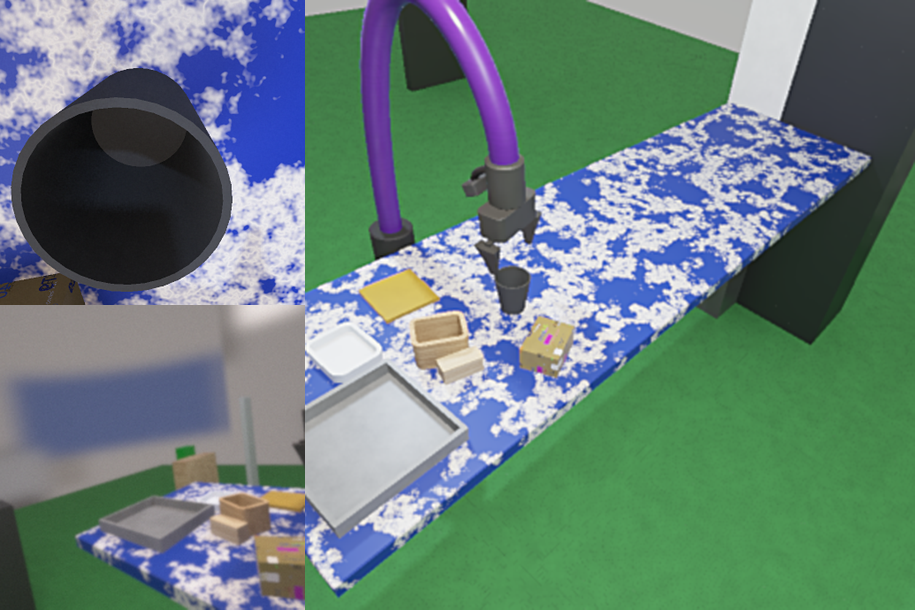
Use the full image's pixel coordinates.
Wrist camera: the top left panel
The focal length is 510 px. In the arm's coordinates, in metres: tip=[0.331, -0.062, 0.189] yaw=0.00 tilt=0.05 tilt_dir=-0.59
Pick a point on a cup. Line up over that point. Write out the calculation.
Cup: at (123, 186)
Going straight down, the gripper lands at: (164, 102)
Offset right in the picture ≈ -0.018 m
Offset up in the picture ≈ -0.033 m
Picture right, in the arm's axes = (cos(yaw), sin(yaw)) = (cos(0.00), sin(0.00)) = (1.000, 0.000)
Picture up, in the arm's axes = (-sin(yaw), cos(yaw)) = (0.000, 1.000)
Move = offset right × picture right + offset up × picture up = -0.018 × (1.000, 0.000) + (-0.033) × (0.000, 1.000) = (-0.018, -0.033) m
Goal = tip + move = (0.331, -0.062) + (-0.018, -0.033) = (0.313, -0.095) m
Length of the move = √((-0.018)² + (-0.033)²) = 0.038 m
Lined up before the move (within 0.02 m)? 0.038 ≥ 0.02, so no
